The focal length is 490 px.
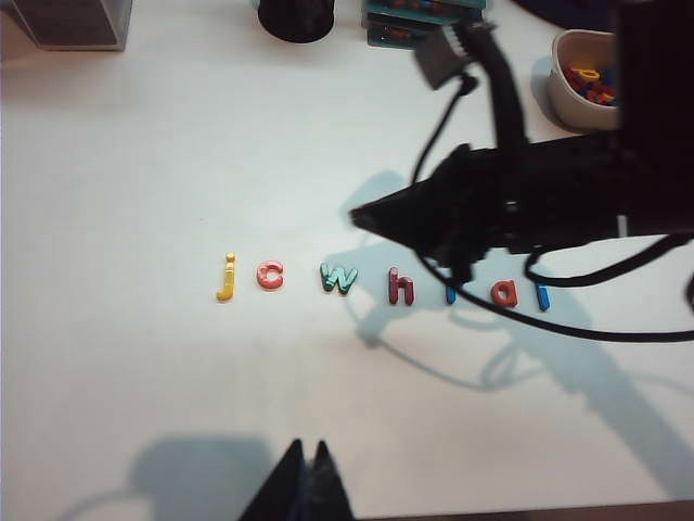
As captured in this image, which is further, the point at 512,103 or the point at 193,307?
the point at 193,307

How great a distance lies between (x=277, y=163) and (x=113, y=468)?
11.17 inches

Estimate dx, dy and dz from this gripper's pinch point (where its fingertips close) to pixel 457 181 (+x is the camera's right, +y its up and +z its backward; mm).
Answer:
(64, 82, -174)

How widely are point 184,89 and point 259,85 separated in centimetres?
7.4

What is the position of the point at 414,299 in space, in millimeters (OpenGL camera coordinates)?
(51, -32, -425)

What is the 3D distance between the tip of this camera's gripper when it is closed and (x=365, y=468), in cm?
28.9

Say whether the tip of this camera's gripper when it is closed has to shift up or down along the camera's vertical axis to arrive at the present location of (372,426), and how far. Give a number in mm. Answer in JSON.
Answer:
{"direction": "down", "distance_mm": 86}

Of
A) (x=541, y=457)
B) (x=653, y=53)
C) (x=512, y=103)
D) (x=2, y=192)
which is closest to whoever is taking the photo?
(x=653, y=53)

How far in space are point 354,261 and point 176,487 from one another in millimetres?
219

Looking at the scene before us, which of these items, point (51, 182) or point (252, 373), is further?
point (51, 182)

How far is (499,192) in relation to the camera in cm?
26.3

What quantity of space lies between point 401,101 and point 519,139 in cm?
29.4

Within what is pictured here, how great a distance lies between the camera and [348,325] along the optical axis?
40.7 centimetres

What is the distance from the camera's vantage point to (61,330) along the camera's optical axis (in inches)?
14.77

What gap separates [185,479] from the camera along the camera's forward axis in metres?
0.342

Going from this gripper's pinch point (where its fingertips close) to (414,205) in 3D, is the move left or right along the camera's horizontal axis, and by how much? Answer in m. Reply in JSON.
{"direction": "right", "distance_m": 0.044}

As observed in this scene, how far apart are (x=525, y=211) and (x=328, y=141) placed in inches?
10.73

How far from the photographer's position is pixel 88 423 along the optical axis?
34.9 cm

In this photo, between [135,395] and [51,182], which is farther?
[51,182]

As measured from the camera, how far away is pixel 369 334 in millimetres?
405

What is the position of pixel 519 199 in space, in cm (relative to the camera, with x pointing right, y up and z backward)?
(8.7, 3.3, -26.1)

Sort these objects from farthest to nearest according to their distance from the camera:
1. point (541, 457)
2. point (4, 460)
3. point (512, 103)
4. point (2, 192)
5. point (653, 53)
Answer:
point (2, 192) → point (541, 457) → point (4, 460) → point (512, 103) → point (653, 53)

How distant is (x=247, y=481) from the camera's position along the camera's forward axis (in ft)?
1.136

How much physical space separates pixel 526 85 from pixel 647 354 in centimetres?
31.5

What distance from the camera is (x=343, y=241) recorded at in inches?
17.38

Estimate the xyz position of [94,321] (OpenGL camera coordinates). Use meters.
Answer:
(-0.201, -0.046, -0.381)

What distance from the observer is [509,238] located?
272 millimetres
